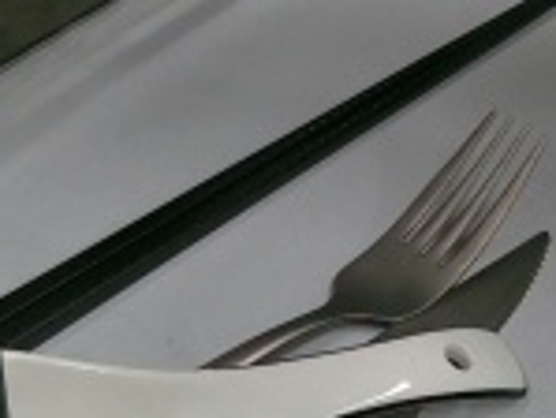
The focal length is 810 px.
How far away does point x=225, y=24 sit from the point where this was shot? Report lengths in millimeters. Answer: 272 mm
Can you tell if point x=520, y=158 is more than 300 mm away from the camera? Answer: nope
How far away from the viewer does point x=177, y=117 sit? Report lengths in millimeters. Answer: 234 mm
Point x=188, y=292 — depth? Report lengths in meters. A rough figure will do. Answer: 0.19 m
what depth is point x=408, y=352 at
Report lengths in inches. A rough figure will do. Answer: 6 in
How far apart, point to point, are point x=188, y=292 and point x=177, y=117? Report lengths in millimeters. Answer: 66 mm
